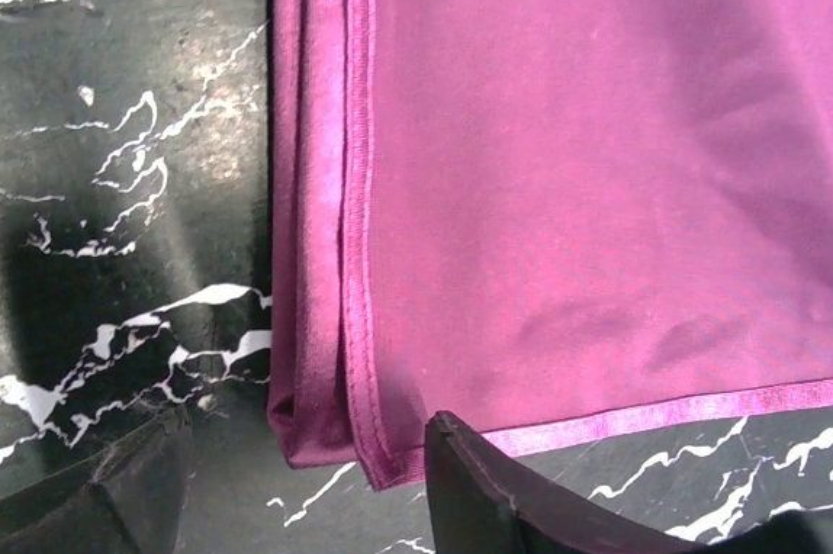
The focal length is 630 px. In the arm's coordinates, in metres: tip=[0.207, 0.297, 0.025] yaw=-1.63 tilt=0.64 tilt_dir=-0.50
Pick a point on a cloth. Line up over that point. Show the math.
Cloth: pixel (610, 200)
Where the gripper would land: (303, 423)
Gap right in the image ~ 0.089 m
Gap up in the image ~ 0.049 m
Image right, in the arm's axes = (cos(yaw), sin(yaw)) = (cos(-1.63), sin(-1.63)) = (-0.059, -0.998)
Image up, in the arm's axes = (-sin(yaw), cos(yaw)) = (0.998, -0.059)
Move = gap right * image right + gap up * image up = 0.089 * (-0.059, -0.998) + 0.049 * (0.998, -0.059) = (0.044, -0.092) m
New position = tip + move = (0.207, 0.297) + (0.044, -0.092) = (0.251, 0.205) m
Length of the move = sqrt(0.044**2 + (-0.092)**2) = 0.102 m
Lined up before moving (within 0.02 m)? 0.102 >= 0.02, so no
